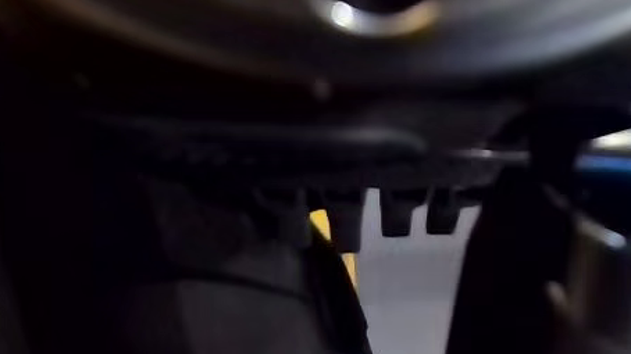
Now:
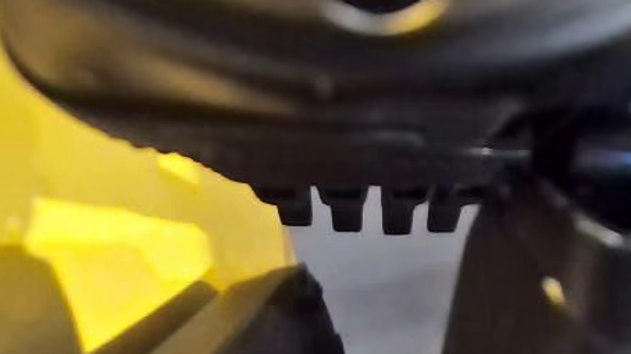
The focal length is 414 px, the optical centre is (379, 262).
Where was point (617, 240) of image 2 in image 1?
on the gripper
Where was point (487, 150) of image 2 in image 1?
on the gripper
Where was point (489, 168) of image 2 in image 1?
on the gripper
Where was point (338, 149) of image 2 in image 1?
on the gripper
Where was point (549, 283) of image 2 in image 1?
on the gripper
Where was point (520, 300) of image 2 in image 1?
on the gripper
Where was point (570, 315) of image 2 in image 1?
on the gripper
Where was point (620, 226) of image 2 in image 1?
on the gripper
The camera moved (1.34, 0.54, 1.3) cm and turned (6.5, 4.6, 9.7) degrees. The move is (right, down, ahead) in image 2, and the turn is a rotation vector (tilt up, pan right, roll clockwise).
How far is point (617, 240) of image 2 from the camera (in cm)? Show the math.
Same point in image 1: it moves with the camera, so can't triangulate
Estimated depth ≈ 4.3 cm
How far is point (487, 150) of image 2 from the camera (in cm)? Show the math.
Same point in image 1: it moves with the camera, so can't triangulate
Estimated depth ≈ 5.7 cm
